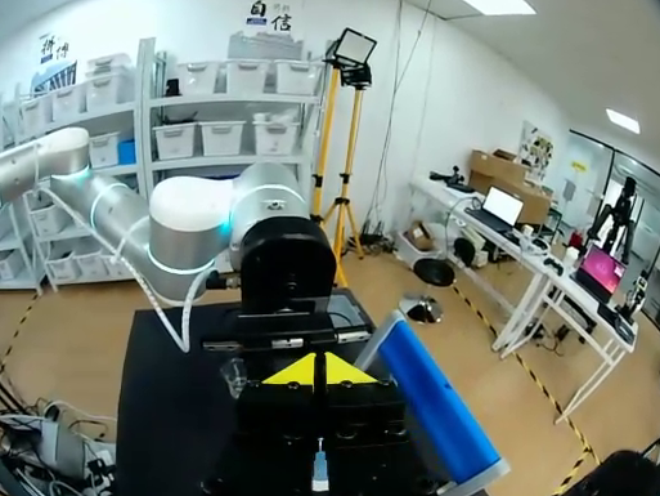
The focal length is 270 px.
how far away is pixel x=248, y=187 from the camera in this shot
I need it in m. Approximately 0.313 meters
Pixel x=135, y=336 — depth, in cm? Approximately 56.8 centimeters
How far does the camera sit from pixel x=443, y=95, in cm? Approximately 241.0 centimeters
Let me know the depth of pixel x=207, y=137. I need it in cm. Approximately 148.8 centimeters
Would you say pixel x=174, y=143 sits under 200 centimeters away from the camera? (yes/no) Yes
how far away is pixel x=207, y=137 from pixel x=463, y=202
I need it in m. Approximately 1.945 meters
